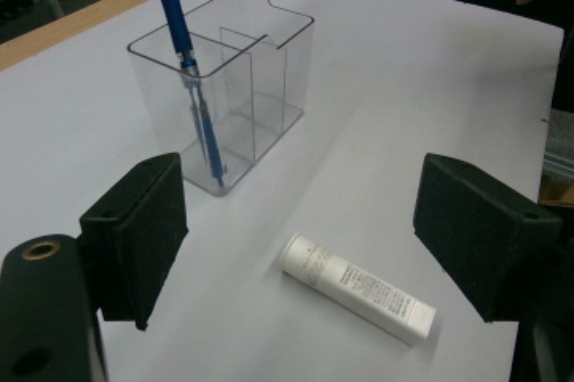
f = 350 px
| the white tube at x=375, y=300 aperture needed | 0.022 meters |
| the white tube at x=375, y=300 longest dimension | 0.087 meters |
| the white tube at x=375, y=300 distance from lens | 0.188 meters |
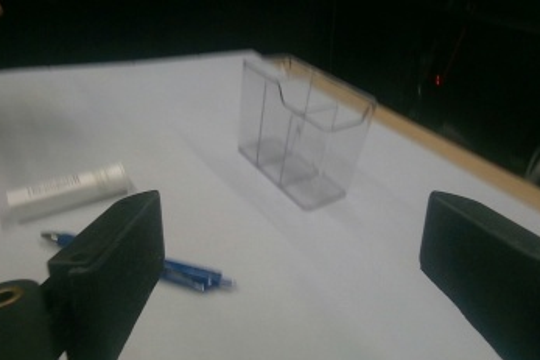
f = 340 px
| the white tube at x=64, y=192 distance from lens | 0.273 meters |
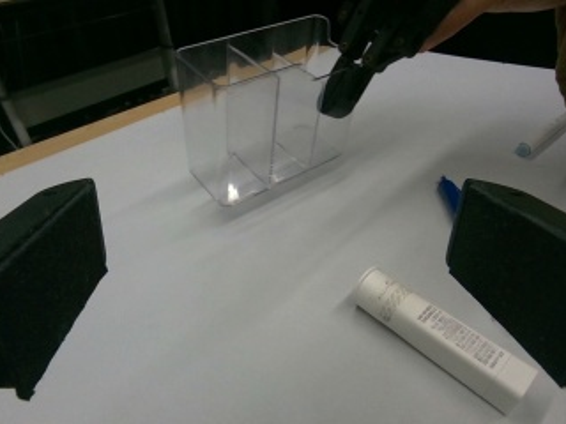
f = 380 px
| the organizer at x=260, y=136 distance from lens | 0.270 meters |
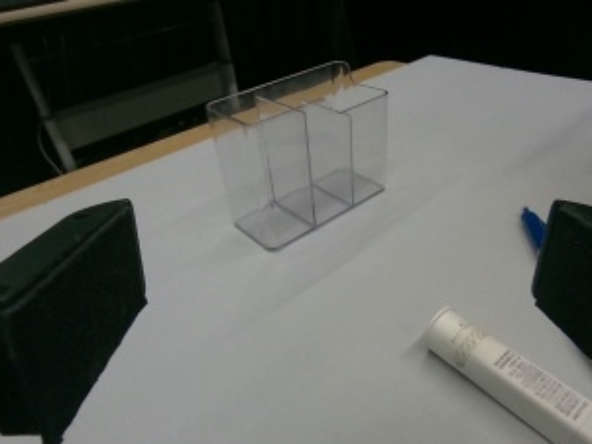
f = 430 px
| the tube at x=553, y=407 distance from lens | 0.182 meters |
